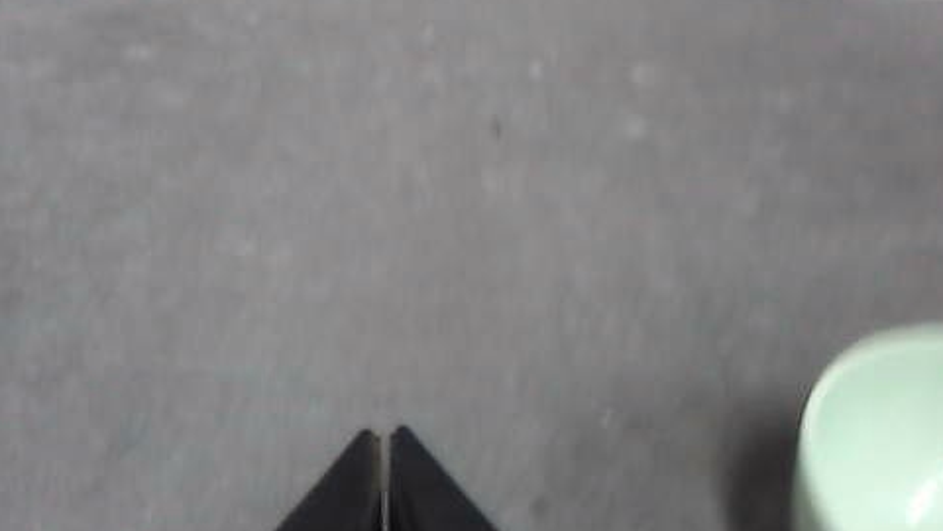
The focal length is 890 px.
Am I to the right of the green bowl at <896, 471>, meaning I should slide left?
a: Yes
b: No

b

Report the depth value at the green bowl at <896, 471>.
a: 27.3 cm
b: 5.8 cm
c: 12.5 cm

a

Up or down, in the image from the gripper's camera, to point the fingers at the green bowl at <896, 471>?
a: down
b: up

a

